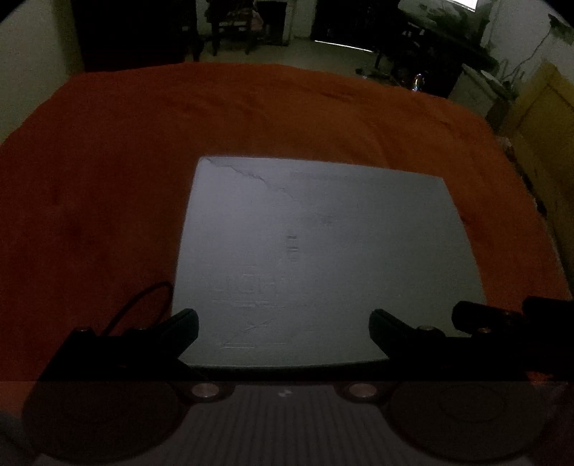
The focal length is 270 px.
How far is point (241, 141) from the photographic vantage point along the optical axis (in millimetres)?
487

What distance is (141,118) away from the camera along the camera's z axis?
510mm

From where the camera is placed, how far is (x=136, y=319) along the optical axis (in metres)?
0.301

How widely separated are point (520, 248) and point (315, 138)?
1.740ft

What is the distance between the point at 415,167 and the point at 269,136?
31.4 cm

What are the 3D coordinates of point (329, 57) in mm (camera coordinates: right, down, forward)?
(403, -1871, 2126)

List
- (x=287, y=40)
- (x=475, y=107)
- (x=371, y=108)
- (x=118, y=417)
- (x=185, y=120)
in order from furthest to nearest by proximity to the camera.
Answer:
1. (x=287, y=40)
2. (x=475, y=107)
3. (x=371, y=108)
4. (x=185, y=120)
5. (x=118, y=417)

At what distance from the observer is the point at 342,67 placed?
79.48 inches

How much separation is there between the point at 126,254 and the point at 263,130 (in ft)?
1.157

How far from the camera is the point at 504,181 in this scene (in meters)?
0.575

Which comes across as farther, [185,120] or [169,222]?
[185,120]

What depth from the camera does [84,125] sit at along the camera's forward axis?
1.575 ft

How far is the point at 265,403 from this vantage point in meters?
0.055

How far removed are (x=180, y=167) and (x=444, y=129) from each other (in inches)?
28.41

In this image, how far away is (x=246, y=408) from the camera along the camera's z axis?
0.174ft

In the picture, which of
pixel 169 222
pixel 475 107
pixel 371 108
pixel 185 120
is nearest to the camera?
pixel 169 222

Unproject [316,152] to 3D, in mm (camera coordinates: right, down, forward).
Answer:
(55, -185, 493)

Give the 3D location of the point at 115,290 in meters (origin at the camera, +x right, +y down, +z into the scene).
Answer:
(-0.238, 0.057, 0.316)

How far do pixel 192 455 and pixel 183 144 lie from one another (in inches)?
20.75

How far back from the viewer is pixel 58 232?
34.2cm

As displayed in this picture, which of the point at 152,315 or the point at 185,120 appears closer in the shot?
the point at 152,315

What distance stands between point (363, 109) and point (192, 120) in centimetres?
42.6

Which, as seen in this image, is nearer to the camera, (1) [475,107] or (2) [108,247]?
(2) [108,247]
